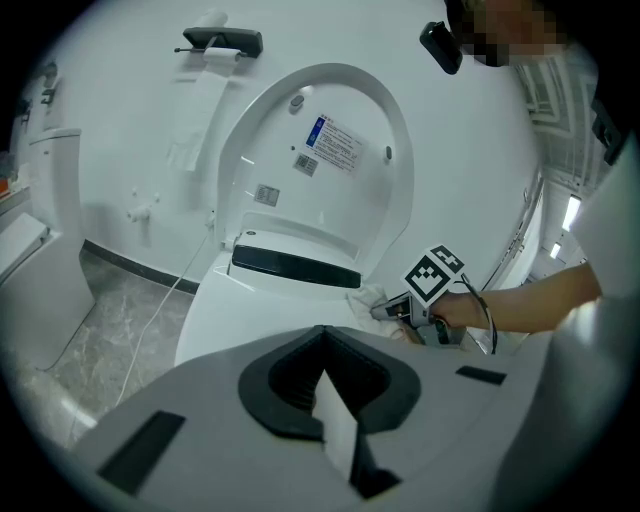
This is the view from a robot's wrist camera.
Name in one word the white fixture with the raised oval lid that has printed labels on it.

Toilet

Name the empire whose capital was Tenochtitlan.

The Aztec Empire

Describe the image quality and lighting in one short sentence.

The fisheye image is fairly bright and a little soft, with dark corners and a pixelated patch at the top.

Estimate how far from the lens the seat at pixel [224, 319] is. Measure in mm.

200

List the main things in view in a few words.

Toilets, paper roll, white cord, person's arm, gripper, black-and-white markers

